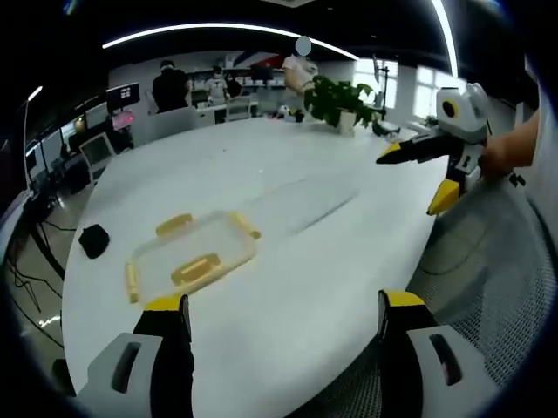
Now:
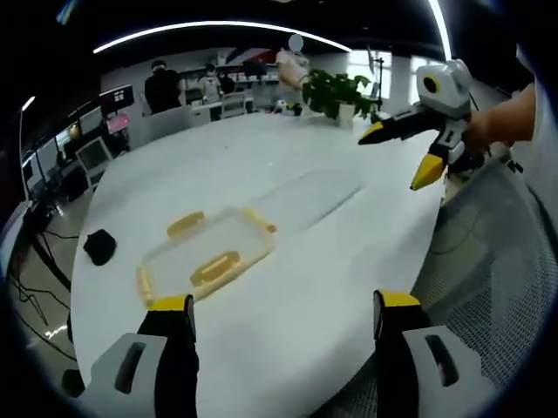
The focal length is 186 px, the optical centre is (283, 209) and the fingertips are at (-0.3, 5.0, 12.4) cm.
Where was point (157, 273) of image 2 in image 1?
[144, 270]
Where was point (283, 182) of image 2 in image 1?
[275, 187]
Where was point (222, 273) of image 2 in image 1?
[202, 275]
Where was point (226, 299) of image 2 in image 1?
[207, 299]
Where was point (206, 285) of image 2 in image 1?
[186, 285]
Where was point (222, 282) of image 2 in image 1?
[204, 283]
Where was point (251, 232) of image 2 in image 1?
[236, 236]
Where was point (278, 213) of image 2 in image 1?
[265, 219]
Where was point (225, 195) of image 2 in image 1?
[216, 198]
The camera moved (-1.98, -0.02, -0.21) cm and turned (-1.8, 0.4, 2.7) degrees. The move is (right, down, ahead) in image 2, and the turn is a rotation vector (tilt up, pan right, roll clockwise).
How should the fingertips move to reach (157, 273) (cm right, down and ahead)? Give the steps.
In image 1: (144, 270)
Lens distortion: too large to triangulate
Depth by eye ≈ 19.2 cm
Right of the camera ≈ -16.7 cm
Down from the camera ≈ 8.5 cm
Offset = (right, down, depth) - fingertips = (-16.7, 8.5, 19.2) - (-0.3, 5.0, 12.4) = (-16.4, 3.5, 6.8) cm
Would the fingertips close on that exact spot? no
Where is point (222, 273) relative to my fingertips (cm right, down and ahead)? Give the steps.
In image 1: (202, 275)
Lens distortion: too large to triangulate
Depth by eye ≈ 18.4 cm
Right of the camera ≈ -6.6 cm
Down from the camera ≈ 6.9 cm
Offset = (right, down, depth) - fingertips = (-6.6, 6.9, 18.4) - (-0.3, 5.0, 12.4) = (-6.3, 1.9, 6.0) cm
Would the fingertips close on that exact spot? no
